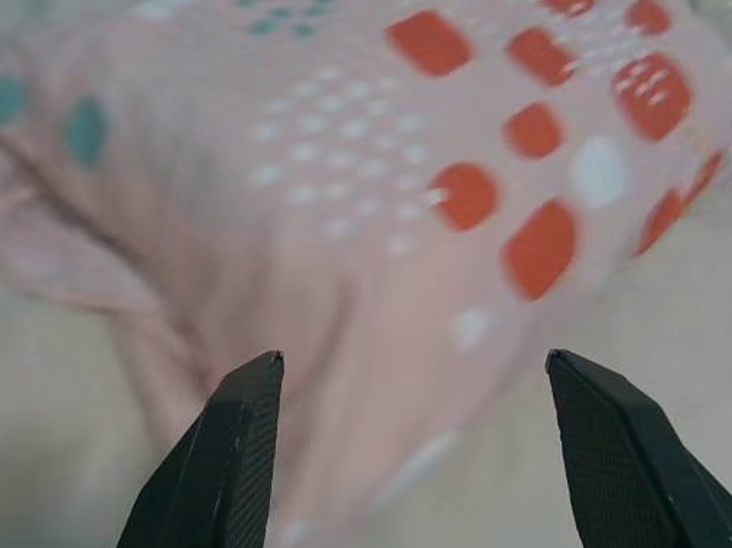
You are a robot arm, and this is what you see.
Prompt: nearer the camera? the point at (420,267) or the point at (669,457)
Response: point at (669,457)

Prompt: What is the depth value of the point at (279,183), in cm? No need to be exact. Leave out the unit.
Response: 33

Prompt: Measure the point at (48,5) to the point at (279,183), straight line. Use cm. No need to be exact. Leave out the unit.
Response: 34

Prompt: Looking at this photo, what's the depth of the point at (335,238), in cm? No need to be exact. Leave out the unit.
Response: 32

